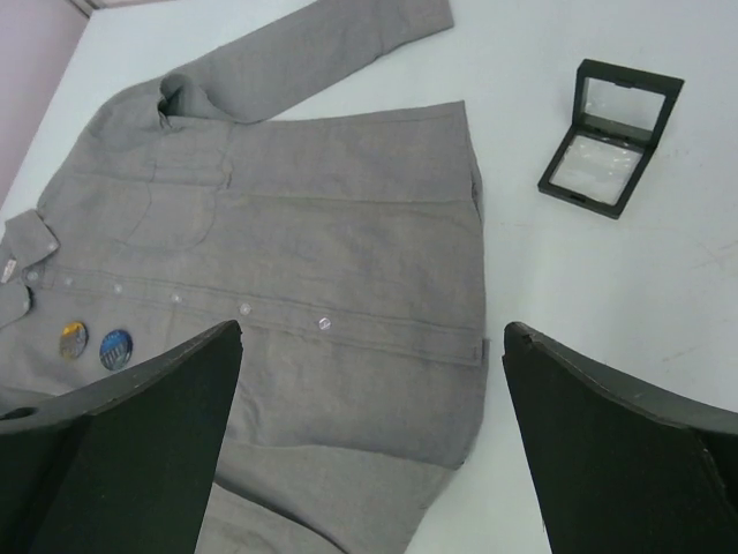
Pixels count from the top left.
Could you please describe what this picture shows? A grey button-up shirt with two round badges pinned to it is spread out on a white surface near a small black-framed case, with two dark gripper fingers in the foreground.
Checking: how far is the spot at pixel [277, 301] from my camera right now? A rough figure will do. 17 in
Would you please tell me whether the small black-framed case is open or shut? It is open.
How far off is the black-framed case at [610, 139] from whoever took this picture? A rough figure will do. 15 in
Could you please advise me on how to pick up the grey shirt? Gently pinch a fold or edge of the fabric and lift slowly, taking care not to catch the pinned badges.
